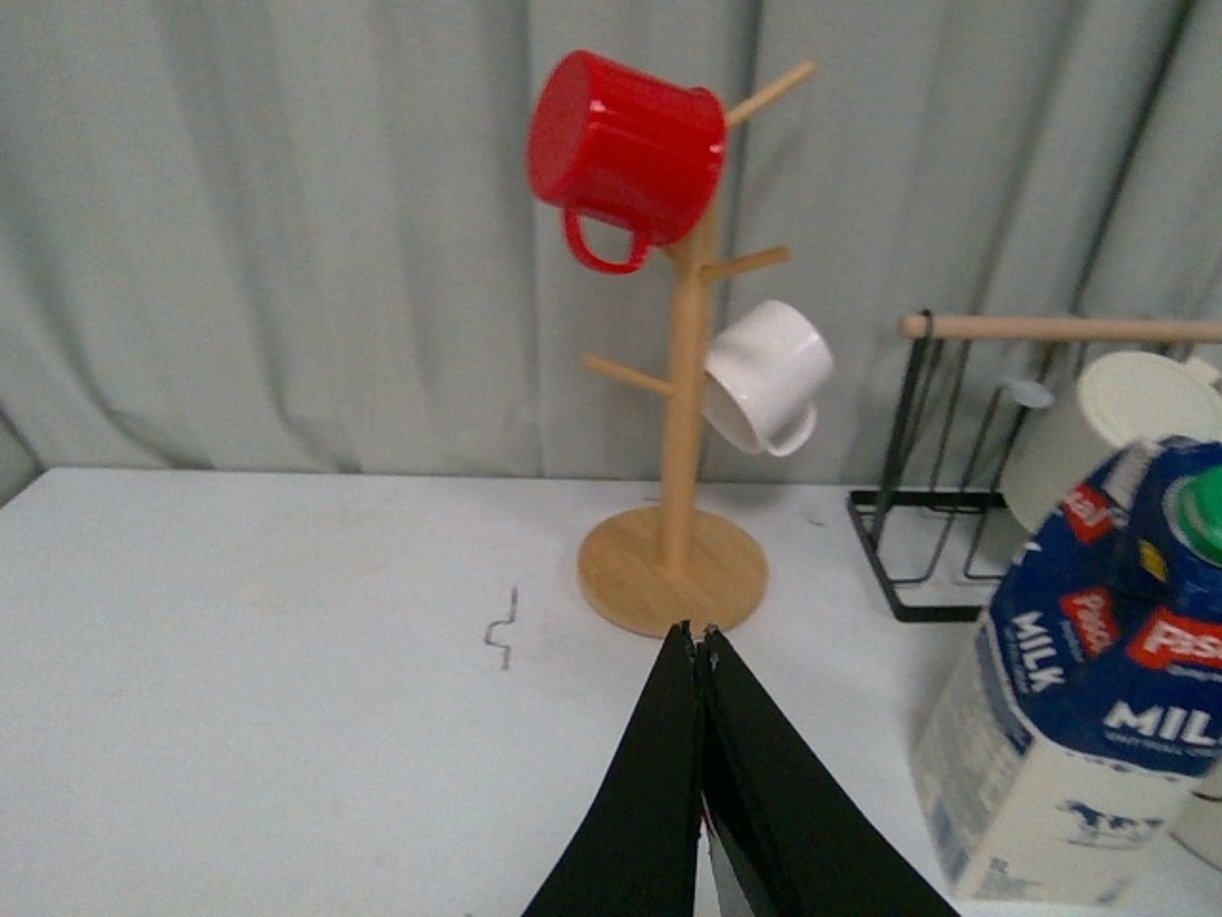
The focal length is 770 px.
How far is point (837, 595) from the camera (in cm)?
50.1
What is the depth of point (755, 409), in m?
0.432
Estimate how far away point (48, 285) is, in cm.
50.7
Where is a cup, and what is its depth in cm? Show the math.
Pixel: (625, 148)
Edge pixels: (588, 265), (649, 75)
Apparent span = sqrt((649 - 588)**2 + (265 - 75)**2) = 200 px
Real span ~ 8.4 cm
Distance = focal length * real span / apparent span = 770 * 8.4 / 200 = 32.3 cm
